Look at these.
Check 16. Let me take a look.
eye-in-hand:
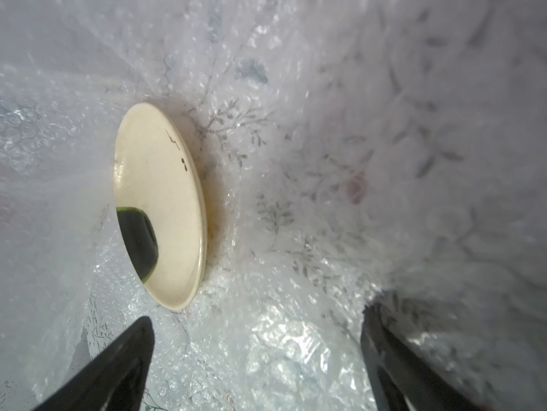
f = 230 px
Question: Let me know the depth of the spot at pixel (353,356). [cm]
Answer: 10.9 centimetres

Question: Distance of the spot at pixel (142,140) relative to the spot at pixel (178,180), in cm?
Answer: 5.7 centimetres

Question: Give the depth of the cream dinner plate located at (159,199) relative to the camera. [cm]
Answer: 19.2 centimetres

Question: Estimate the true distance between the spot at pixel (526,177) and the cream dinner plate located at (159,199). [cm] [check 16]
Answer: 20.9 centimetres

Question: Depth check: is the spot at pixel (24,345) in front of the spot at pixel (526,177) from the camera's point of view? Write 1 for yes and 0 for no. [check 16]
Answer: 0

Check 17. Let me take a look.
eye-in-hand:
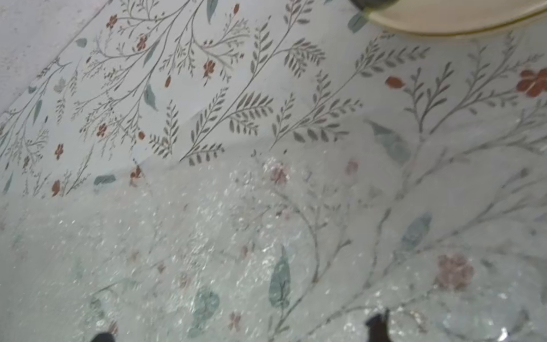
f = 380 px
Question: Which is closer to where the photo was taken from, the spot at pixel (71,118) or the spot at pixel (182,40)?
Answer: the spot at pixel (182,40)

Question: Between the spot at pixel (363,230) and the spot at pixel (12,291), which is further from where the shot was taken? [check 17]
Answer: the spot at pixel (12,291)

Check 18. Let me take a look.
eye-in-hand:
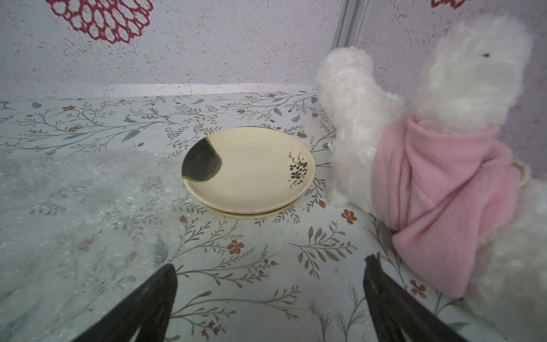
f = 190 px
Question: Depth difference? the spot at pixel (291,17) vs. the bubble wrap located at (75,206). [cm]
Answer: 19.0 centimetres

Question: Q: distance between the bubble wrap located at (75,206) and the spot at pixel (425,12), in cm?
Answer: 50.3 centimetres

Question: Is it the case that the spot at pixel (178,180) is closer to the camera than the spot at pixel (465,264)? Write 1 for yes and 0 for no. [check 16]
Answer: 0

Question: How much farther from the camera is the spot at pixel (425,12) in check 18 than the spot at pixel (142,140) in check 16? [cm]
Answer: 8.5 centimetres

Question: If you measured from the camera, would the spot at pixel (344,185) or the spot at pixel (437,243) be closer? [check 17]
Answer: the spot at pixel (437,243)

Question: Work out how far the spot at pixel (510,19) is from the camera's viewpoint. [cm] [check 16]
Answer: 6.5 centimetres

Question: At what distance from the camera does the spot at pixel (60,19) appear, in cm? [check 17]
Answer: 46.5 centimetres

